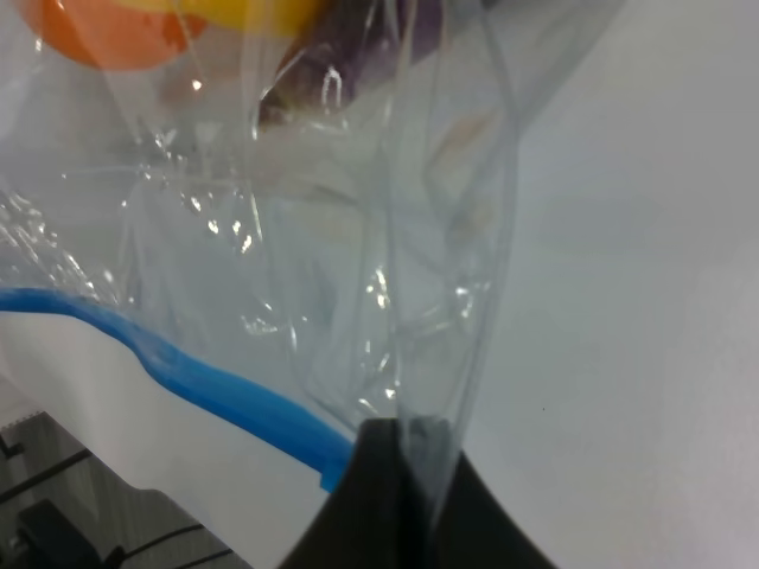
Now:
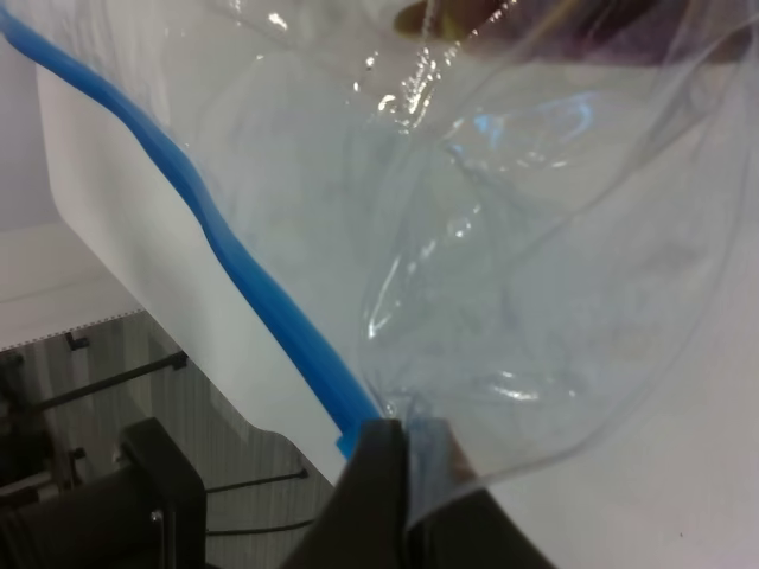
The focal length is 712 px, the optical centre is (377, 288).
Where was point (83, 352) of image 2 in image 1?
[20, 458]
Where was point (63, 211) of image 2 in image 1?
out of view
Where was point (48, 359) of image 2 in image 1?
out of view
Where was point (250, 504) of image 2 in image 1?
out of view
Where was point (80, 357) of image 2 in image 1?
[17, 464]
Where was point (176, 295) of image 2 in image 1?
[49, 379]
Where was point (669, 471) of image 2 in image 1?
hidden
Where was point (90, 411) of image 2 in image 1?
hidden
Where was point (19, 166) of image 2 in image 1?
out of view
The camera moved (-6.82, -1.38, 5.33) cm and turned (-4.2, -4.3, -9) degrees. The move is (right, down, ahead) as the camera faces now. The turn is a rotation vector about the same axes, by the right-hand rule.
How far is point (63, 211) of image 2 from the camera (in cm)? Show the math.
Match in image 1: out of view, so can't triangulate
Estimated depth ~ 66.8 cm
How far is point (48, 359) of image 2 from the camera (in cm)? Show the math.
Match in image 1: out of view, so can't triangulate
Estimated depth ~ 316.3 cm
